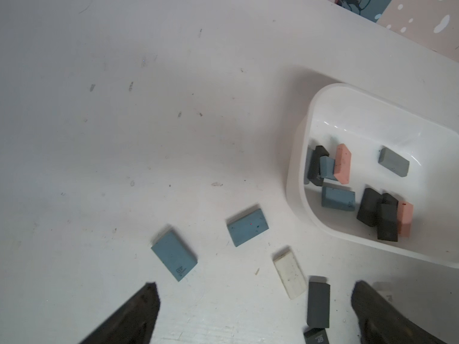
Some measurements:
(1) From this camera angle, which side of the plain white eraser at (x=289, y=274) should you search to find the grey eraser at (x=393, y=161): left or right?
Solution: right
(2) Which way should the camera pan to push the grey eraser at (x=393, y=161) out of the frame as quickly as possible: right or left?
Solution: left
